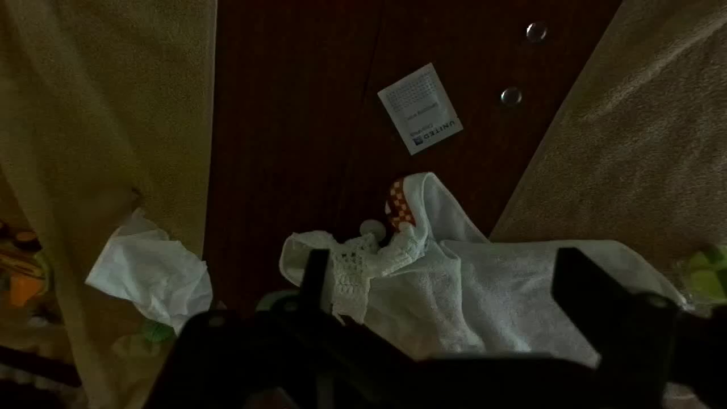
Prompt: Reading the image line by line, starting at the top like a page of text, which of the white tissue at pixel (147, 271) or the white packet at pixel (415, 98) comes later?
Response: the white tissue

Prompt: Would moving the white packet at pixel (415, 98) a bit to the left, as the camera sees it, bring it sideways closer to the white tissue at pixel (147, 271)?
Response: yes

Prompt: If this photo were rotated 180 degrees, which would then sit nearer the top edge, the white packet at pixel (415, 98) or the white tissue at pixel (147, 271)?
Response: the white tissue

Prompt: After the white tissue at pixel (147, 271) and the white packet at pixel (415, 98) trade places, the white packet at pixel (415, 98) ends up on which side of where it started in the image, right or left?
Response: left

